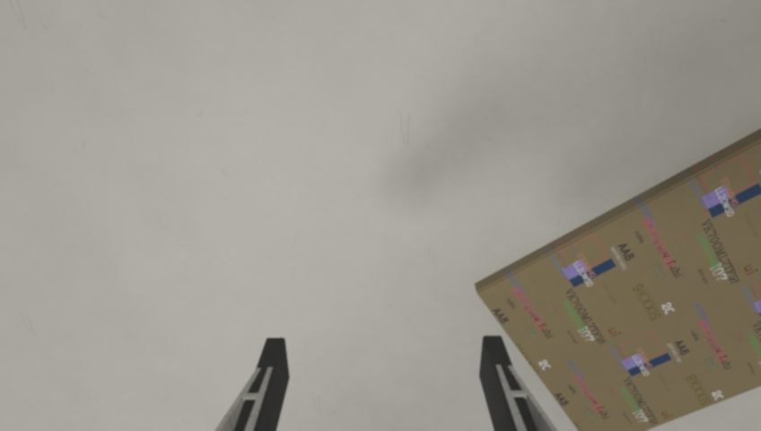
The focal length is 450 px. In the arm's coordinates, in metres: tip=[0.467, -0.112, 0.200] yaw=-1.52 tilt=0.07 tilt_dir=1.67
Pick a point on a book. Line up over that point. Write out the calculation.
Book: at (646, 299)
Where the gripper would land: (394, 238)
Error right in the image ~ 0.145 m
Error up in the image ~ -0.030 m
Image right, in the arm's axes = (cos(yaw), sin(yaw)) = (cos(-1.52), sin(-1.52)) = (0.051, -0.999)
Image up, in the arm's axes = (-sin(yaw), cos(yaw)) = (0.999, 0.051)
Move = error right * image right + error up * image up = 0.145 * (0.051, -0.999) + (-0.030) * (0.999, 0.051) = (-0.023, -0.146) m
New position = tip + move = (0.467, -0.112) + (-0.023, -0.146) = (0.444, -0.258) m
Length of the move = sqrt((-0.023)**2 + (-0.146)**2) = 0.148 m
Lined up before moving (within 0.02 m)? 0.148 >= 0.02, so no
